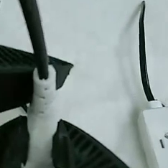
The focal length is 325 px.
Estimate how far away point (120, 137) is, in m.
0.251
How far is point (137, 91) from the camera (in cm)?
27.6
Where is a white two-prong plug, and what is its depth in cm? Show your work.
Position in the image: (38, 154)
Endpoints: (27, 124), (56, 127)
Size in pixels = √((56 - 27)² + (127 - 124)²) = 29 px
Actual size ≈ 1.1 cm
Depth = focal length · actual size / size in pixels = 325 · 1.1 / 29 = 12.3 cm
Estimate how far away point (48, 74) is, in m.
0.115
